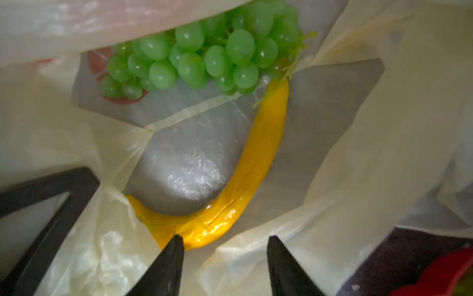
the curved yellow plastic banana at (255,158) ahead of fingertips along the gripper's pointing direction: 6 centimetres
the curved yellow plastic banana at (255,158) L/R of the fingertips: right
